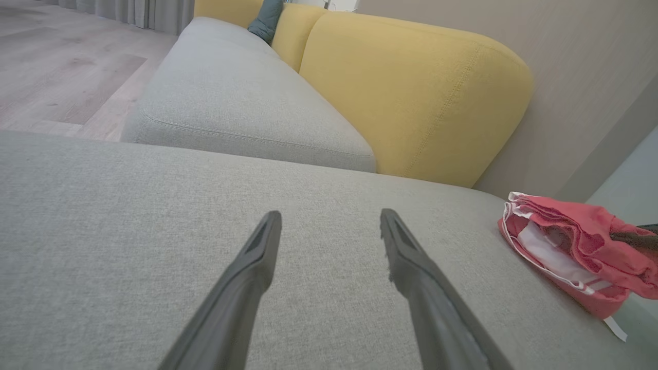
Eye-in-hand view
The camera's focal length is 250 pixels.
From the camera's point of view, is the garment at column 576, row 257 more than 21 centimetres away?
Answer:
Yes
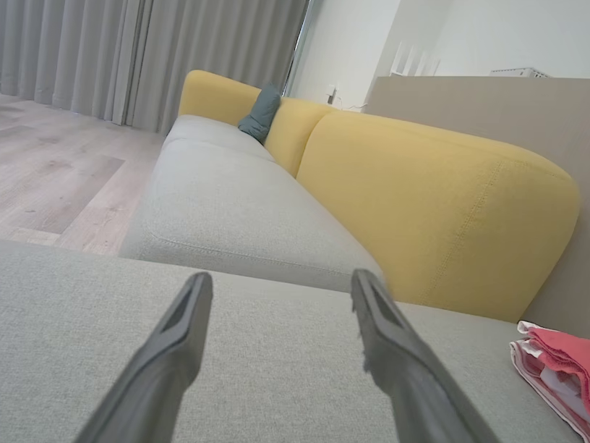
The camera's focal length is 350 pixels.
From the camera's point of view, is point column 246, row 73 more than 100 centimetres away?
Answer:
Yes
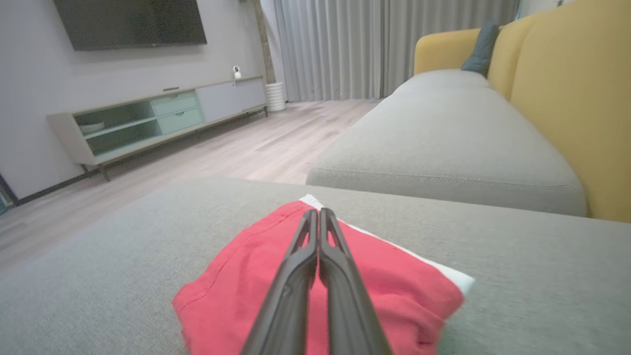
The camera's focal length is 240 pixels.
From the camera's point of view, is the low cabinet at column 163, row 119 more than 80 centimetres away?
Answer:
Yes
